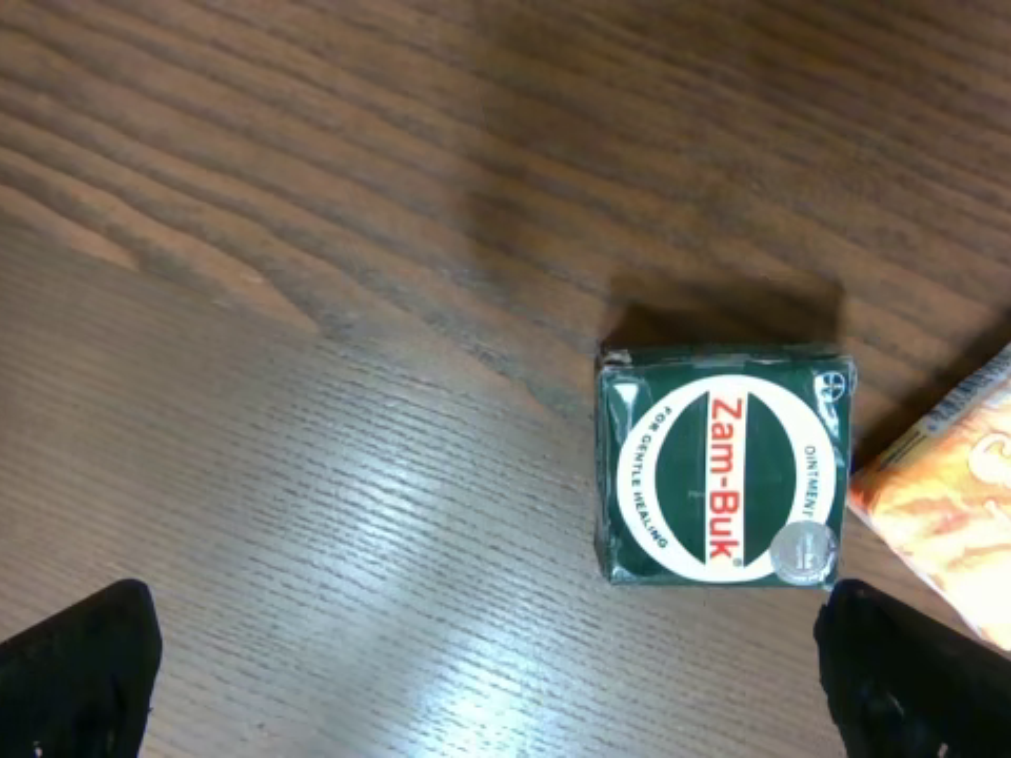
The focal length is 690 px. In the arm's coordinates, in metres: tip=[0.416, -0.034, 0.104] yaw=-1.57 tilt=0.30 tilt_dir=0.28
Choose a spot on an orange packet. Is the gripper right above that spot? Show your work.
Orange packet: pixel (1003, 495)
Where the gripper would land: (510, 431)
Gap right in the image ≈ 0.123 m
Gap up in the image ≈ -0.005 m
Image right, in the arm's axes = (cos(yaw), sin(yaw)) = (cos(-1.57), sin(-1.57)) = (0.001, -1.000)
Image up, in the arm's axes = (-sin(yaw), cos(yaw)) = (1.000, 0.001)
Move = gap right × image right + gap up × image up = 0.123 × (0.001, -1.000) + (-0.005) × (1.000, 0.001) = (-0.005, -0.123) m
Target = tip + move = (0.416, -0.034) + (-0.005, -0.123) = (0.411, -0.157) m
Length of the move = √((-0.005)² + (-0.123)²) = 0.123 m
Lined up (within 0.02 m)? 0.123 ≥ 0.02, so no
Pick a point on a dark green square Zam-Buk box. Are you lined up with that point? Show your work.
Dark green square Zam-Buk box: pixel (721, 420)
Where the gripper would land: (510, 431)
Gap right in the image ≈ 0.054 m
Gap up in the image ≈ 0.011 m
Image right, in the arm's axes = (cos(yaw), sin(yaw)) = (cos(-1.57), sin(-1.57)) = (0.001, -1.000)
Image up, in the arm's axes = (-sin(yaw), cos(yaw)) = (1.000, 0.001)
Move = gap right × image right + gap up × image up = 0.054 × (0.001, -1.000) + 0.011 × (1.000, 0.001) = (0.011, -0.054) m
Target = tip + move = (0.416, -0.034) + (0.011, -0.054) = (0.427, -0.088) m
Length of the move = √(0.011² + (-0.054)²) = 0.055 m
Lined up (within 0.02 m)? 0.055 ≥ 0.02, so no
